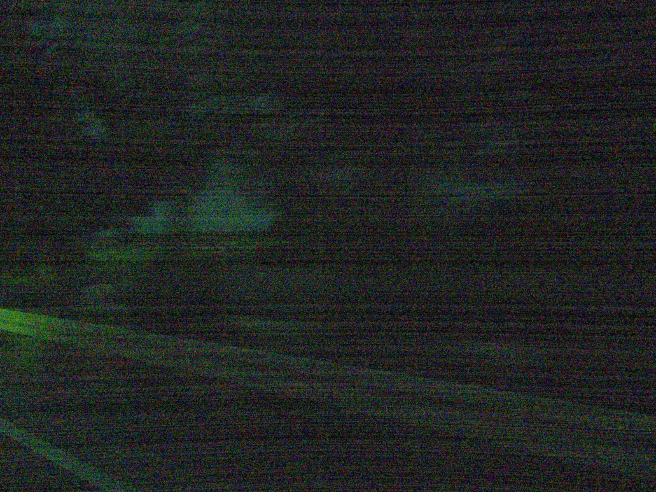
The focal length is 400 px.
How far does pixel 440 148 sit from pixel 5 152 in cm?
1159

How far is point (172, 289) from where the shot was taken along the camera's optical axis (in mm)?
8025

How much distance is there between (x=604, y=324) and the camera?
394 centimetres

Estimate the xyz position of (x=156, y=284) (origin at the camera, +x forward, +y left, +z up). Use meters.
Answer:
(8.13, 3.36, -0.73)

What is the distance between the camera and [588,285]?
161 inches

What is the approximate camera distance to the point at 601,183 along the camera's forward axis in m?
3.93

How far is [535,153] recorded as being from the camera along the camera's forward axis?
13.5 feet

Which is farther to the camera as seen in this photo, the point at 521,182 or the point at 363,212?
the point at 363,212

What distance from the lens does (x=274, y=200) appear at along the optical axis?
22.3 feet

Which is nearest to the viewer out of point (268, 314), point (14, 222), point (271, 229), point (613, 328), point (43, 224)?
point (613, 328)

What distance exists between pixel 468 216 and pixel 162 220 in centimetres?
611

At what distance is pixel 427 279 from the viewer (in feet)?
15.9

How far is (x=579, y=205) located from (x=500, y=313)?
167 cm

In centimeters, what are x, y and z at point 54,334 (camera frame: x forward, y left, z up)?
(549, 358, -113)

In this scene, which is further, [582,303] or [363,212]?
[363,212]

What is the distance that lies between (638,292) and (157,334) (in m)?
7.22

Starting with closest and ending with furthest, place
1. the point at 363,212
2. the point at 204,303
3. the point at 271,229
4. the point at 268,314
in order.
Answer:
the point at 363,212
the point at 204,303
the point at 268,314
the point at 271,229

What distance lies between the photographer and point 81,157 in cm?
1061

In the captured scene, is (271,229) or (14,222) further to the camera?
(271,229)

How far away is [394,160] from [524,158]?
1.51 metres

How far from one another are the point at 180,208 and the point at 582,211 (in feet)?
23.7

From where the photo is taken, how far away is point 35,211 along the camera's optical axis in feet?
44.5

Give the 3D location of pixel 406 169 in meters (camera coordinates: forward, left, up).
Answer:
(5.33, -1.04, 0.97)
